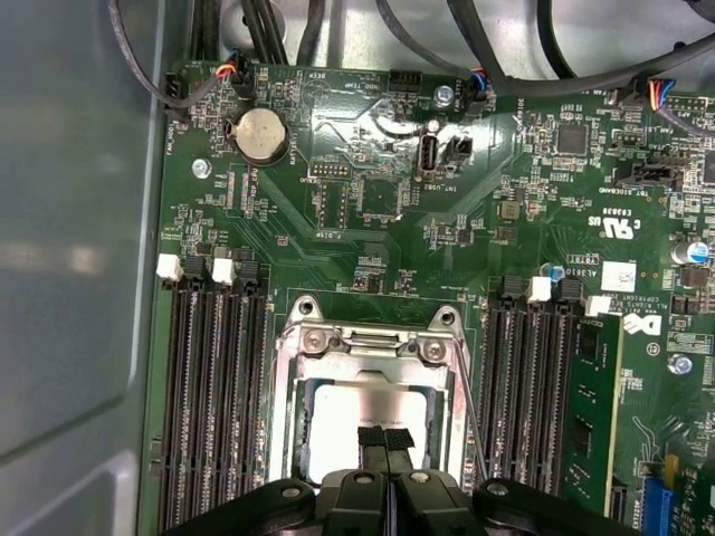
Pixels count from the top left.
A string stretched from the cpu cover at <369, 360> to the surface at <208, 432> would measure 7 cm.
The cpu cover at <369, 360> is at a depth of 17 cm.
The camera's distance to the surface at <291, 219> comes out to 18 cm.
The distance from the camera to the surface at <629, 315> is 17 cm.
